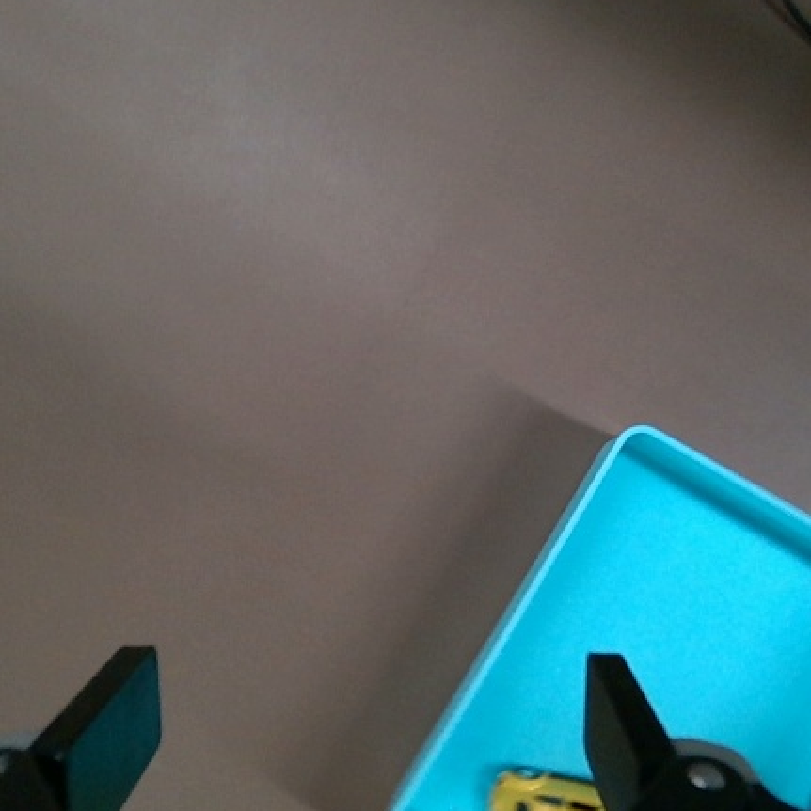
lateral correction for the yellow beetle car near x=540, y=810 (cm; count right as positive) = 8.8
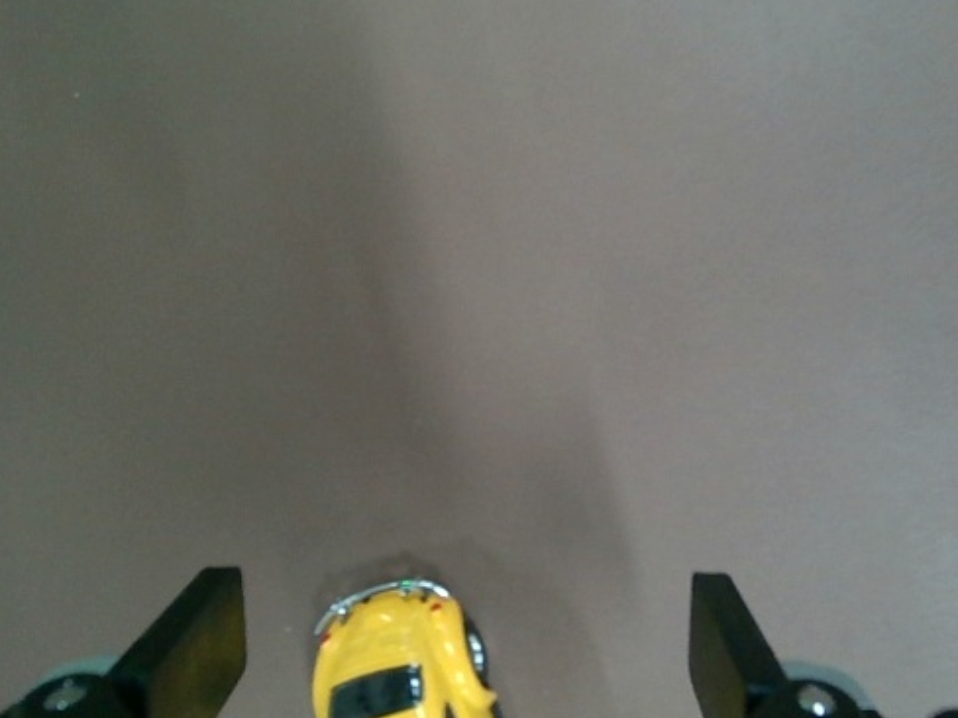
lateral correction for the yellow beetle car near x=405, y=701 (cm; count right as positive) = -1.9
